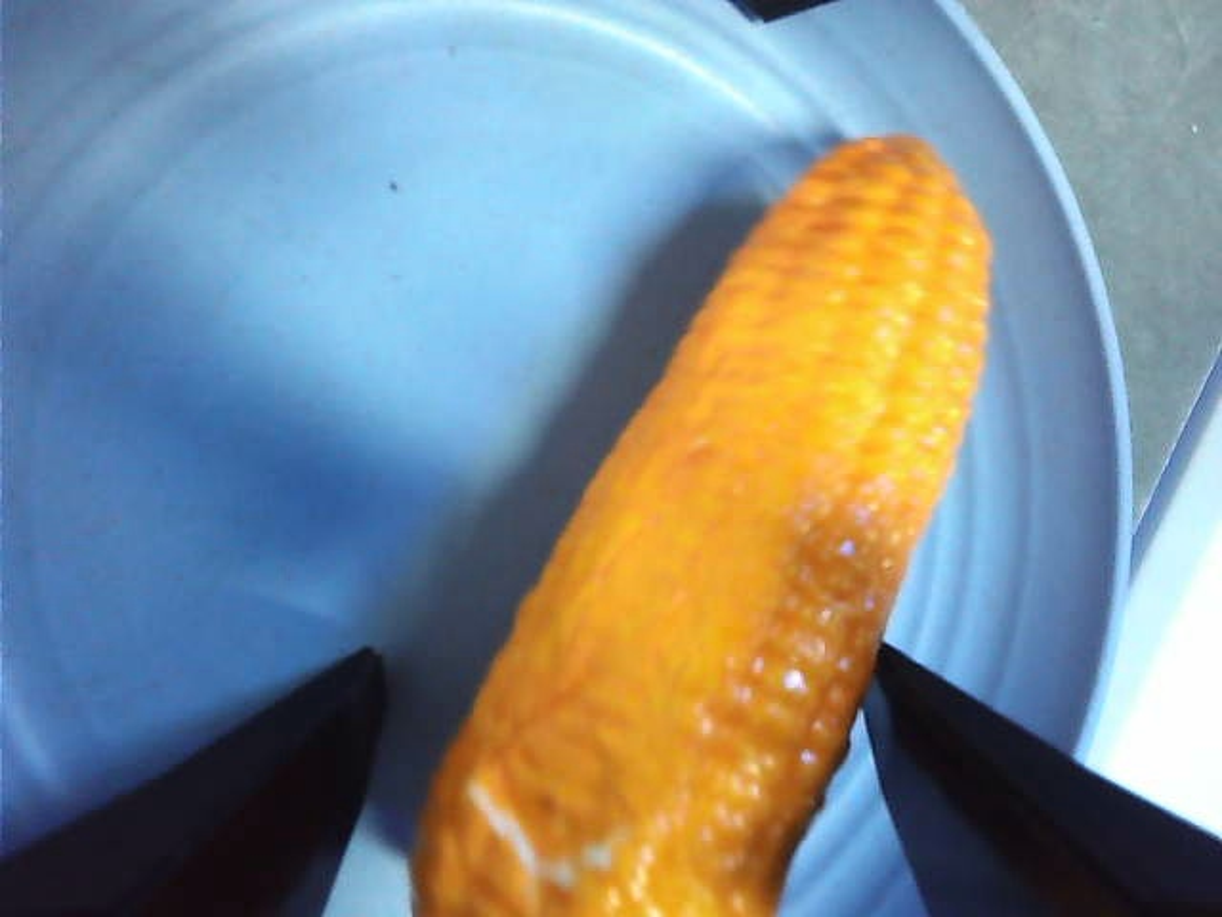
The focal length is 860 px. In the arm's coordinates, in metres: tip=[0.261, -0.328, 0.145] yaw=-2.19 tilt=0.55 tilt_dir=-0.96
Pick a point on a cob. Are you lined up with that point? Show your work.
Cob: pixel (627, 660)
Where the gripper would land: (632, 668)
Offset right in the image: about -0.005 m
Offset up in the image: about 0.002 m
Image right, in the arm's axes = (cos(yaw), sin(yaw)) = (cos(-2.19), sin(-2.19)) = (-0.580, -0.814)
Image up, in the arm's axes = (-sin(yaw), cos(yaw)) = (0.814, -0.580)
Move = offset right * image right + offset up * image up = -0.005 * (-0.580, -0.814) + 0.002 * (0.814, -0.580) = (0.005, 0.003) m
Target = tip + move = (0.261, -0.328) + (0.005, 0.003) = (0.266, -0.325) m
Length of the move = sqrt(0.005^2 + 0.003^2) = 0.006 m
Lined up (within 0.02 m)? 0.006 < 0.02, so yes
